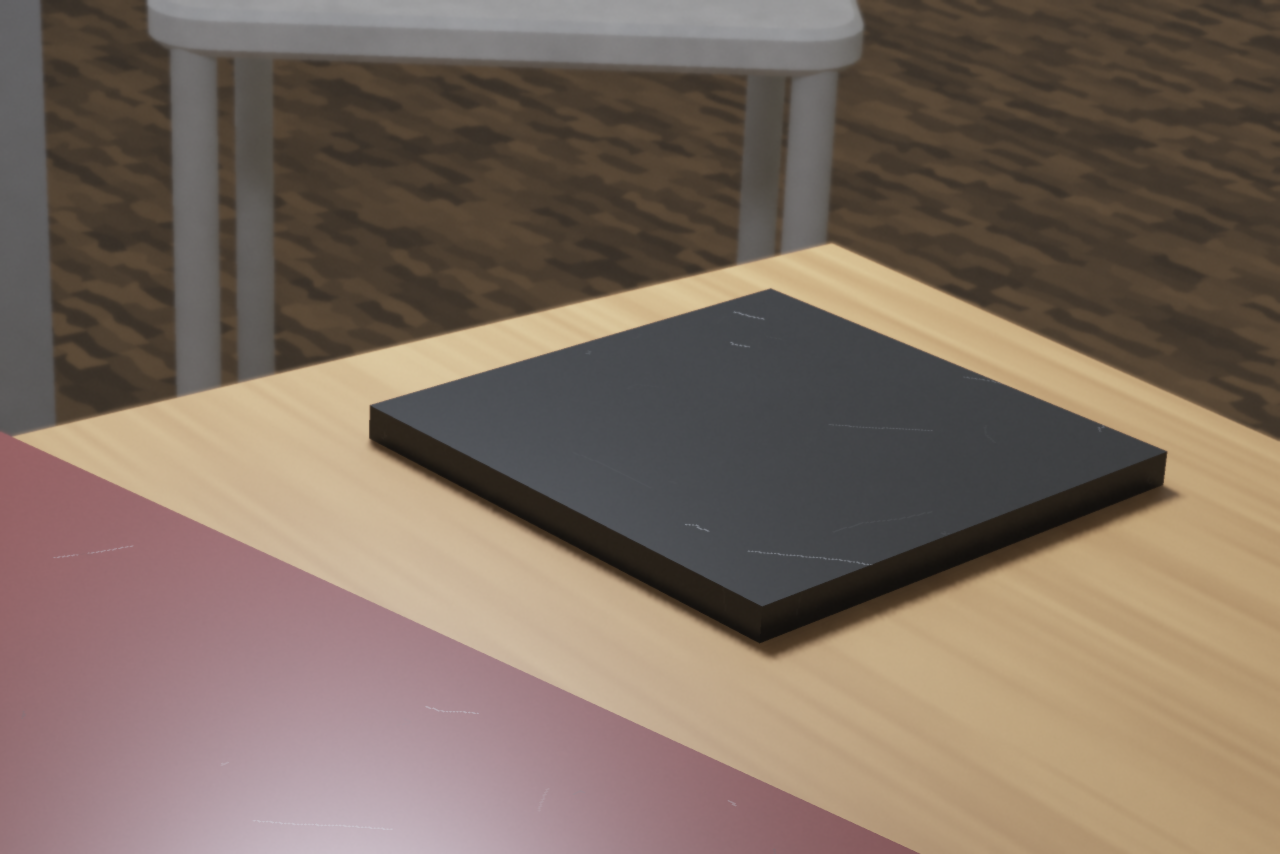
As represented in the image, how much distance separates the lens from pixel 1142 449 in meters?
0.464

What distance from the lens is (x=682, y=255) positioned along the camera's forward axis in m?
2.813

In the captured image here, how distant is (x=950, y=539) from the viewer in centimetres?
43.3

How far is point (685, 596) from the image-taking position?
1.382ft

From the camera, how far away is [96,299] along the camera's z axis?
2.648m

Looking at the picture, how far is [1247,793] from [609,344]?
0.152 meters

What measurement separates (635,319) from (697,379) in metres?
0.041

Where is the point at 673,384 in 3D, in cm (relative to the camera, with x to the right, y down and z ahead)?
(0.5, -0.7, 48.0)

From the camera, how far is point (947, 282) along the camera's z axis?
2776 mm

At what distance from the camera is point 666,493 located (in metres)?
0.442

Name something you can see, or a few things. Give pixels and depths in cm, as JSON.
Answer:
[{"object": "tile", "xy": [766, 458], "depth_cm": 45.5}]

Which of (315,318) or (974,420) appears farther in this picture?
(315,318)

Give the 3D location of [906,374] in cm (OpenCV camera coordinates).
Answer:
(4.3, -0.8, 48.8)

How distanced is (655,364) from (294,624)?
100mm

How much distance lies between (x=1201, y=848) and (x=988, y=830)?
2.6cm

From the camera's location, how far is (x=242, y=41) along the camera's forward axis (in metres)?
1.834

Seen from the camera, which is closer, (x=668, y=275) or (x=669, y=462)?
(x=669, y=462)

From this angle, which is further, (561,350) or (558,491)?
(561,350)
